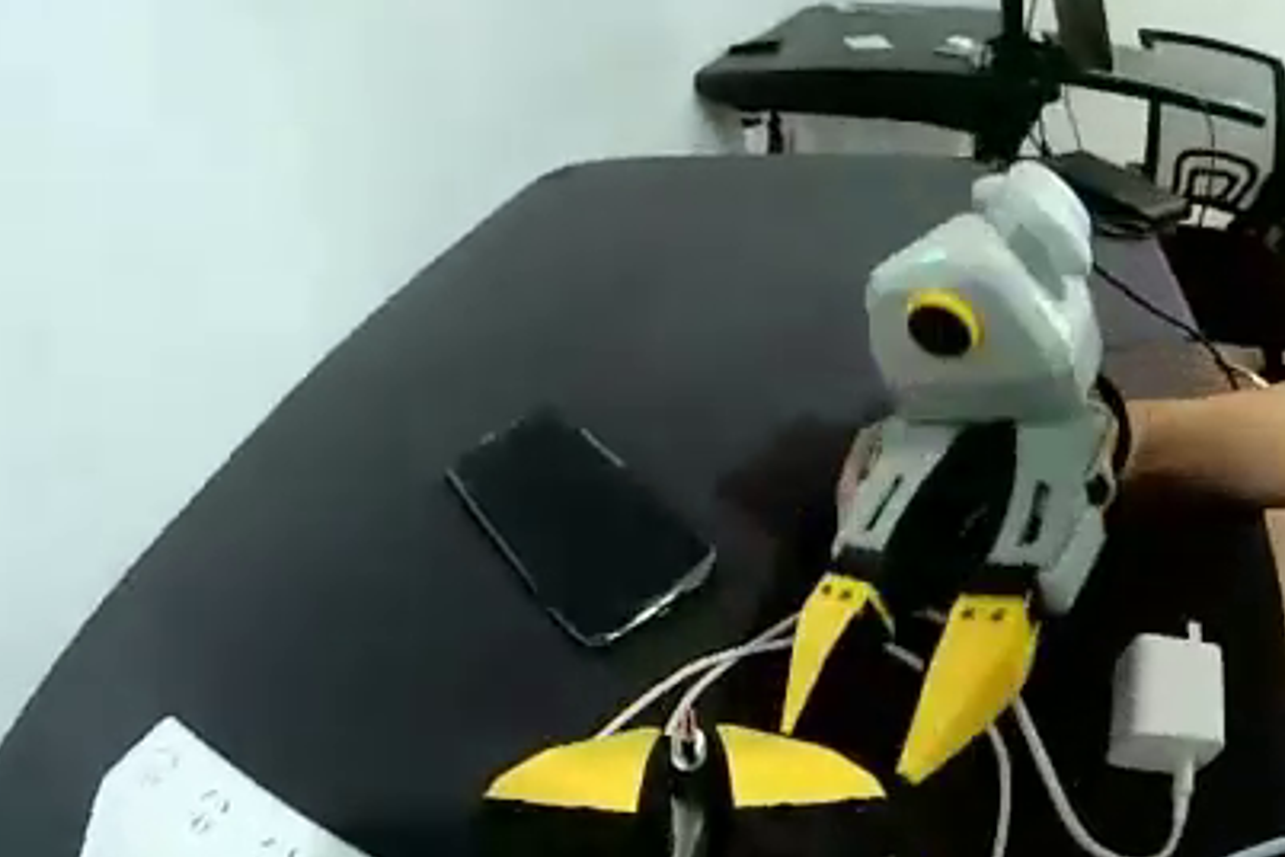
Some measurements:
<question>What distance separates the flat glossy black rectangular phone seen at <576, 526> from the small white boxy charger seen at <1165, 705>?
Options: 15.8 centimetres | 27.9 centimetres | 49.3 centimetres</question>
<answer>27.9 centimetres</answer>
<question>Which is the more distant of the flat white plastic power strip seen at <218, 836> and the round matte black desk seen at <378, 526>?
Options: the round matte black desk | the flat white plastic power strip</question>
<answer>the round matte black desk</answer>
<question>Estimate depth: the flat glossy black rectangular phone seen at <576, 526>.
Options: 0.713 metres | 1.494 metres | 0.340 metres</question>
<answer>0.340 metres</answer>
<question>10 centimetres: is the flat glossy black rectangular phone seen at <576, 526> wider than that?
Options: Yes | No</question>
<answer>No</answer>
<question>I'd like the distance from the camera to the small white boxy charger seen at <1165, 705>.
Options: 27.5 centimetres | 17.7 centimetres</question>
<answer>17.7 centimetres</answer>
